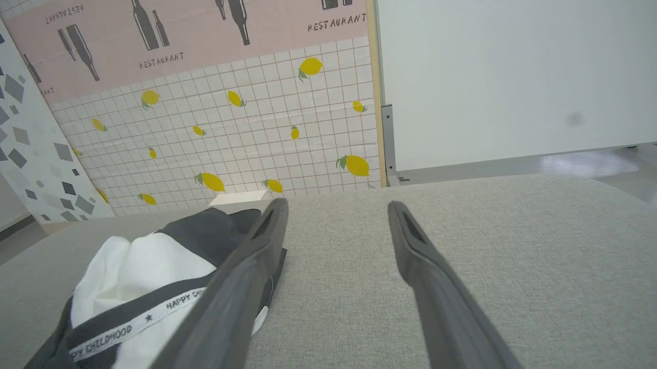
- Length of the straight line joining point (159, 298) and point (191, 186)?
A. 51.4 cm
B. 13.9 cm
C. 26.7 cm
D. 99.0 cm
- D. 99.0 cm
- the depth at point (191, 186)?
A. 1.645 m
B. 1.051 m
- B. 1.051 m
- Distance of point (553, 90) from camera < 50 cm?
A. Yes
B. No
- B. No
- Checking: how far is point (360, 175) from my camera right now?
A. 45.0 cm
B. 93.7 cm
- B. 93.7 cm
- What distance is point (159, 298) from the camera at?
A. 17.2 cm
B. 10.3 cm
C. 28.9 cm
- A. 17.2 cm
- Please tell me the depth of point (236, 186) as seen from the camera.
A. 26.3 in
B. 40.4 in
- B. 40.4 in
